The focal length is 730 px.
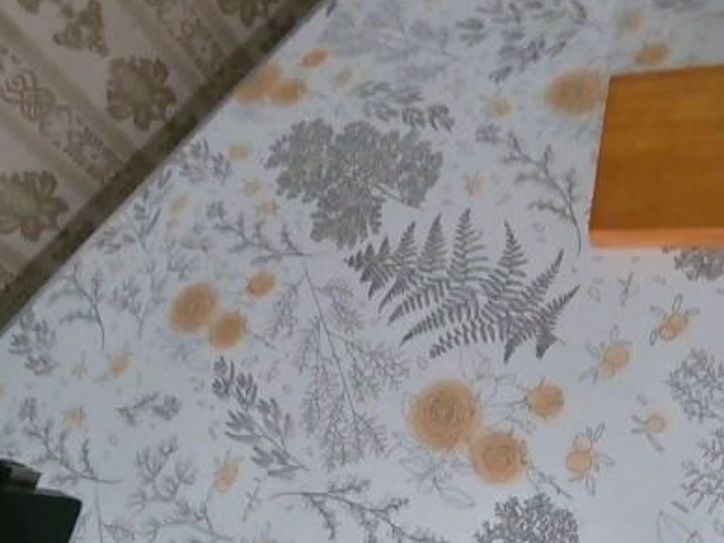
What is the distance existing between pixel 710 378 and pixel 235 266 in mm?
329

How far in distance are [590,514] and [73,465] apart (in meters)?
0.346

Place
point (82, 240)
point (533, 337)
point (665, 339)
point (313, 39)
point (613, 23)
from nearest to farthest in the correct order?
point (665, 339) → point (533, 337) → point (613, 23) → point (313, 39) → point (82, 240)

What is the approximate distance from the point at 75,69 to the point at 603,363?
0.501 meters

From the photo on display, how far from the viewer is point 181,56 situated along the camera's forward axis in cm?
69.3

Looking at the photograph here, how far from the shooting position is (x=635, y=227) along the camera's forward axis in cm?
39.7

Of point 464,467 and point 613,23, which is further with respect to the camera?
point 613,23

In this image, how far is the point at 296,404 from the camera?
0.450 metres

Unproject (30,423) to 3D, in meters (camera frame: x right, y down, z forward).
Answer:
(-0.242, 0.111, 0.539)

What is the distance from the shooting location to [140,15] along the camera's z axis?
653 millimetres

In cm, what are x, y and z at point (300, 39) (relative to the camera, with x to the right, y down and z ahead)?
(-5.3, -20.2, 65.3)

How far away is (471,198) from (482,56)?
0.432ft

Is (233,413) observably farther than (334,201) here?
No

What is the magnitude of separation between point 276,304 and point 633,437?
252mm

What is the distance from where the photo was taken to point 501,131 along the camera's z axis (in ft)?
1.641

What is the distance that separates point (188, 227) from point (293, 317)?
143 mm

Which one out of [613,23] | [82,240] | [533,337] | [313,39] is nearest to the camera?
[533,337]

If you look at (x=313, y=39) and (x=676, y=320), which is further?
(x=313, y=39)

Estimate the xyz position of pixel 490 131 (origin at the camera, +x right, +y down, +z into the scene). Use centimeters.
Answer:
(8.9, -9.7, 50.3)

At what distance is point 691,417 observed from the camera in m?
0.347

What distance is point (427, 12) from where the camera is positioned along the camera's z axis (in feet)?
1.974

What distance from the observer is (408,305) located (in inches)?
17.90

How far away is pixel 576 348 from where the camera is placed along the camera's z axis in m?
0.393
